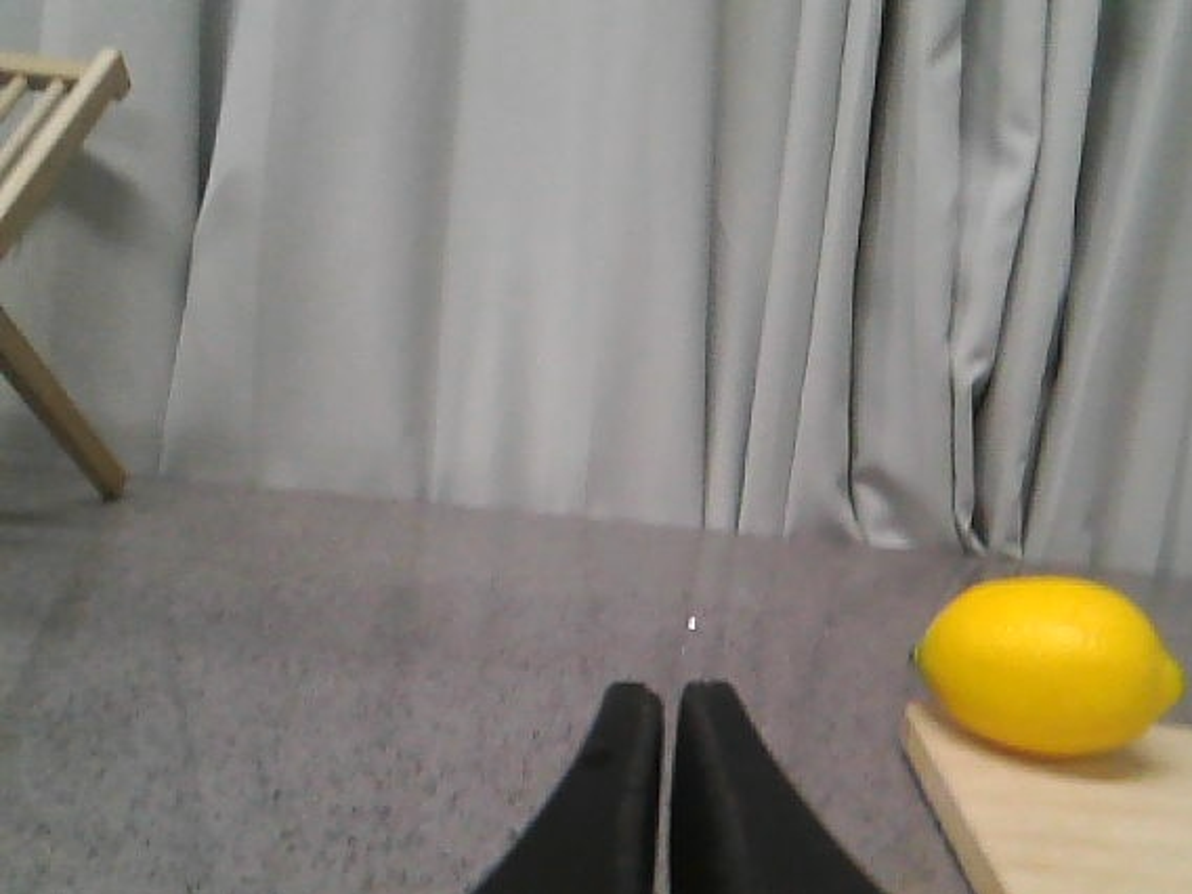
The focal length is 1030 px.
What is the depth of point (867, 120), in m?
0.670
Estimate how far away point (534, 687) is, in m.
0.437
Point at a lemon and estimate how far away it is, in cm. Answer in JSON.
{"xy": [1050, 662], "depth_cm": 35.4}
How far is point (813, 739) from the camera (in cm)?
41.0
